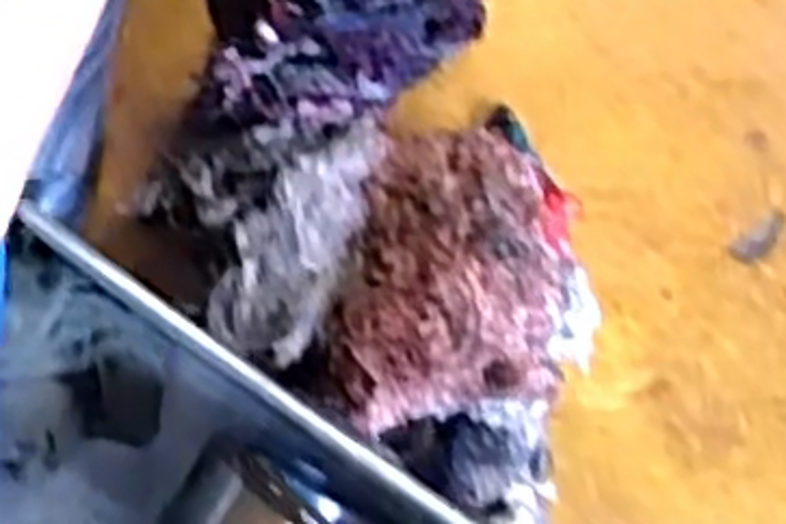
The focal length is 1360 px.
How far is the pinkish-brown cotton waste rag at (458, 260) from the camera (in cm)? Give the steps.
Opposite edges: (446, 130), (446, 418)
Actual size ≈ 15.9 cm
Apparent size = 418 - 130 = 288 px
Depth = focal length · actual size / apparent size = 1360 · 15.9 / 288 = 75.1 cm
